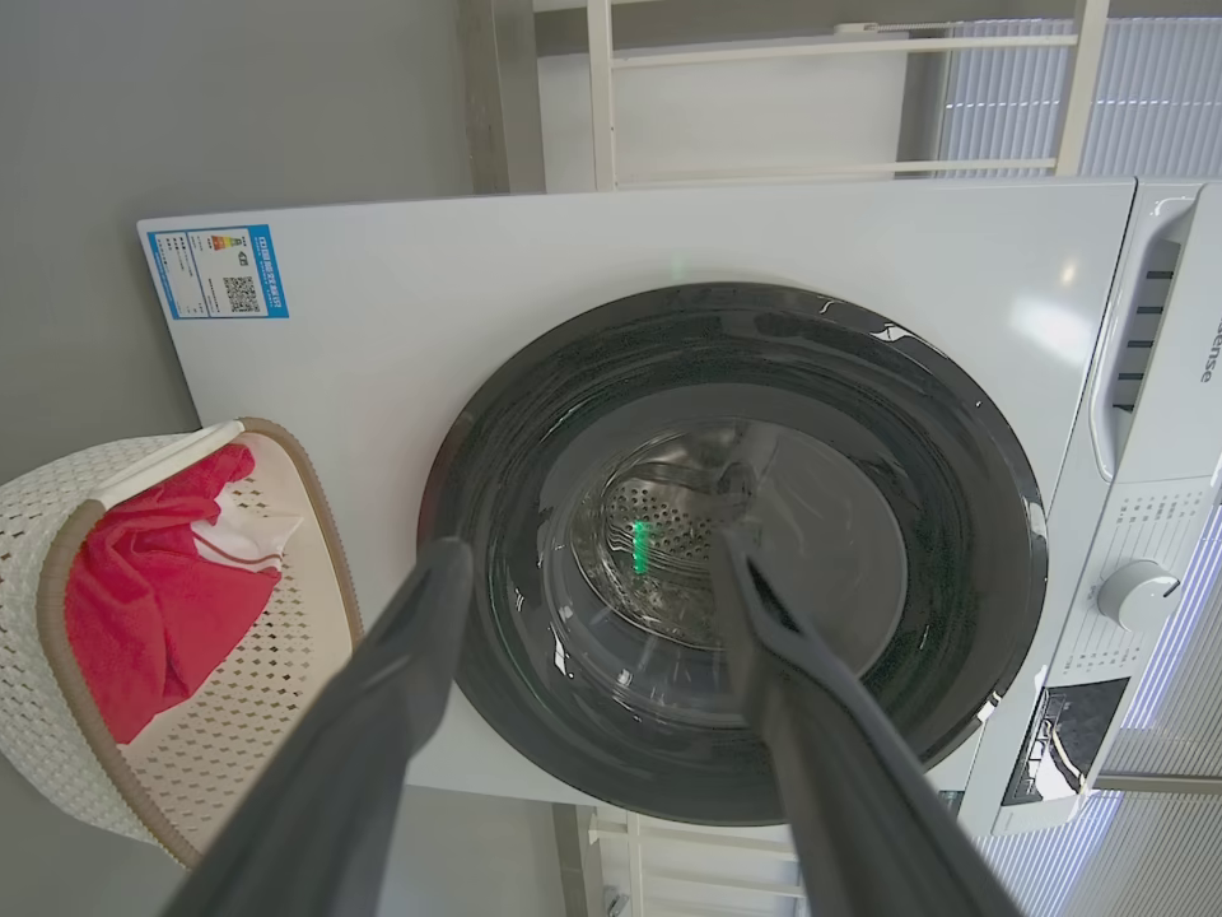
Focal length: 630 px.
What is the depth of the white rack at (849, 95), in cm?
90.1
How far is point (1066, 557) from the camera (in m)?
0.442
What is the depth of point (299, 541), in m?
0.514
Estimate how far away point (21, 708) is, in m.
0.328
